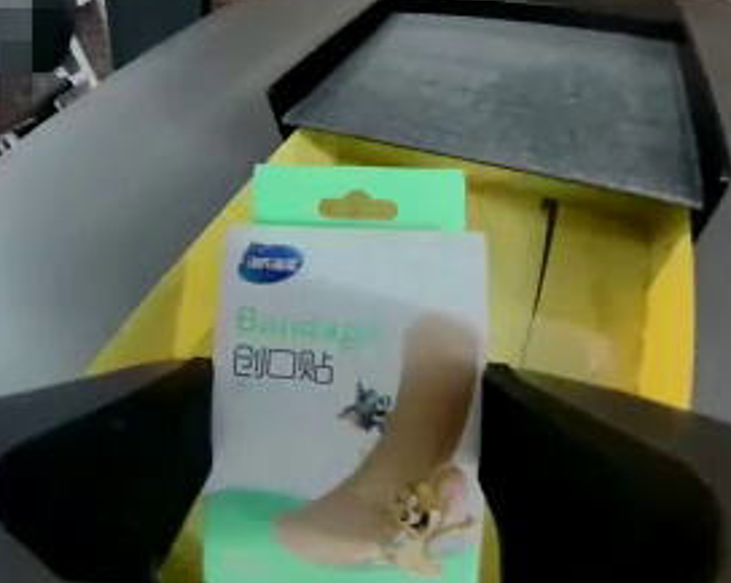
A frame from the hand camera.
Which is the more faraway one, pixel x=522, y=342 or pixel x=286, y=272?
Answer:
pixel x=522, y=342
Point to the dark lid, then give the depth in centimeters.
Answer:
x=530, y=95, 17.4 cm
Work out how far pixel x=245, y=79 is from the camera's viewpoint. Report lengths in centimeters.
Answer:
36.4 cm
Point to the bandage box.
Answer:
x=339, y=388
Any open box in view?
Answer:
yes
